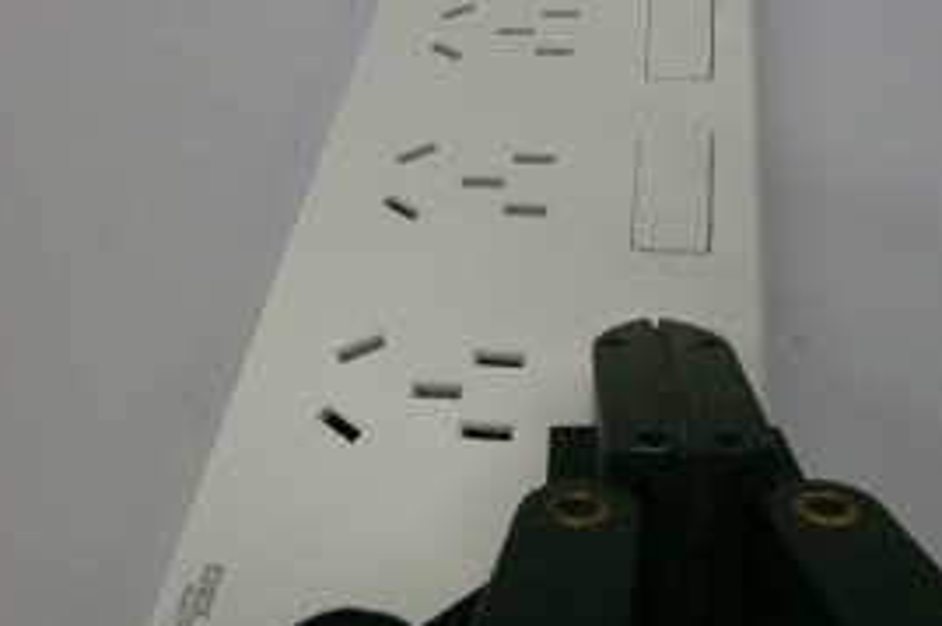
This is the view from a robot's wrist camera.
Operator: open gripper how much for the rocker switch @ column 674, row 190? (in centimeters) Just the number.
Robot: 1.4
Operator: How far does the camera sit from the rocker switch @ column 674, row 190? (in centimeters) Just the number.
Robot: 13.9
